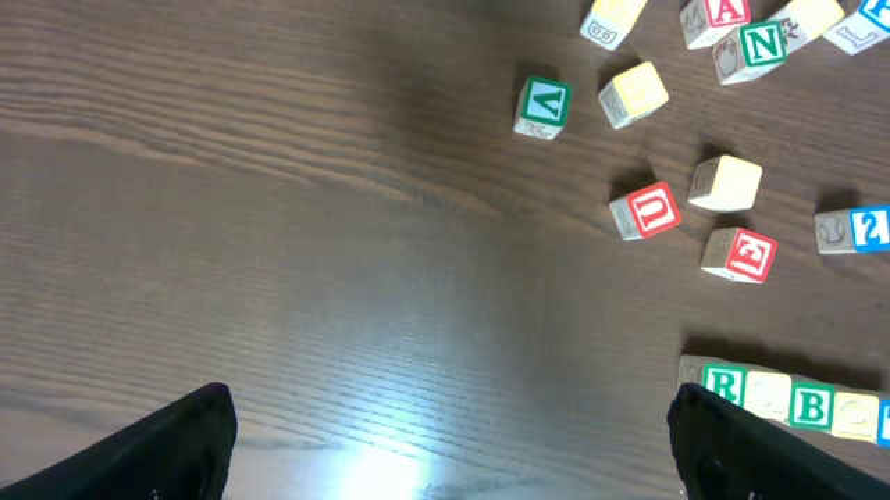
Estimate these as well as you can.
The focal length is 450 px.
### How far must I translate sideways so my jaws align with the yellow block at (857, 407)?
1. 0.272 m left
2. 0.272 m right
2

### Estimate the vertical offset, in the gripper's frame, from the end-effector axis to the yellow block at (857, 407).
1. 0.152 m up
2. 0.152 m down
2

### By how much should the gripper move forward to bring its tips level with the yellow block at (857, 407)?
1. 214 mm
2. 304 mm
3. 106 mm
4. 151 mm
4

